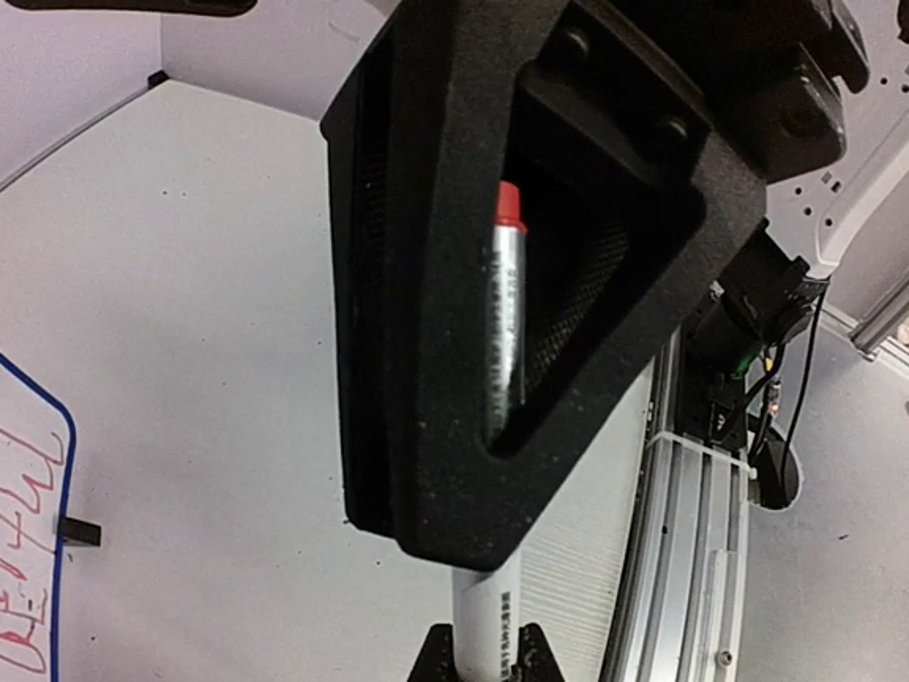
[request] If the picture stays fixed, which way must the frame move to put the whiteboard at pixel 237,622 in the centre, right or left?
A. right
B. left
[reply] B. left
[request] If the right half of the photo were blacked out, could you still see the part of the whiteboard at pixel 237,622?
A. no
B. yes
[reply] B. yes
